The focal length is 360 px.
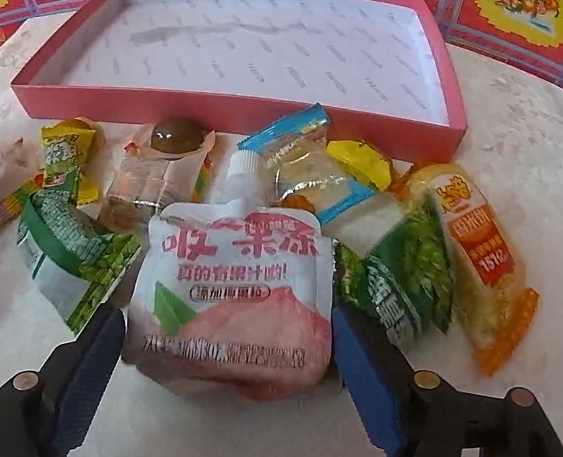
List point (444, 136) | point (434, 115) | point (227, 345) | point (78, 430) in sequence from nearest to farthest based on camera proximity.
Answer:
point (78, 430)
point (227, 345)
point (444, 136)
point (434, 115)

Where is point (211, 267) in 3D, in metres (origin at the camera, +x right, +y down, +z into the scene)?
(-0.023, 0.013, 0.116)

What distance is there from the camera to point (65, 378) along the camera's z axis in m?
0.065

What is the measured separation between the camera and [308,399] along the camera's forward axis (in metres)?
0.127

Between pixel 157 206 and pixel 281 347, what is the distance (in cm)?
8.1

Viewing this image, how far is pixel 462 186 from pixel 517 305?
0.201 feet

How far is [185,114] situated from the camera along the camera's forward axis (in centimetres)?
18.2

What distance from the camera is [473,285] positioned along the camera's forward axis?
13.4 cm

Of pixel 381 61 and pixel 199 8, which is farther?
pixel 199 8

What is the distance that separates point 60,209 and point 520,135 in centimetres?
27.6

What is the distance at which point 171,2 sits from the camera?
0.910ft

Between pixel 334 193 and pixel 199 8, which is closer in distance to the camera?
pixel 334 193

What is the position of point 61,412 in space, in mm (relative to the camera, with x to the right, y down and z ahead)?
(-44, 40, 57)

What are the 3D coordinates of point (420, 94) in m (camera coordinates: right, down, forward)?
(0.097, -0.088, 0.217)

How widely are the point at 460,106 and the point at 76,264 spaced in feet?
0.649

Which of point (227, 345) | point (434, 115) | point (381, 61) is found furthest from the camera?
point (381, 61)

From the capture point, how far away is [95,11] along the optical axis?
0.796 ft

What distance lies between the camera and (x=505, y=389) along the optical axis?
12.7cm

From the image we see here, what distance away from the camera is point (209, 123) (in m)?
0.185

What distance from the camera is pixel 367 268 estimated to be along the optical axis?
12.7cm

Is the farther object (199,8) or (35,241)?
(199,8)

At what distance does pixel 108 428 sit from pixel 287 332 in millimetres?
86

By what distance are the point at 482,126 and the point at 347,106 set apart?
9.7 cm
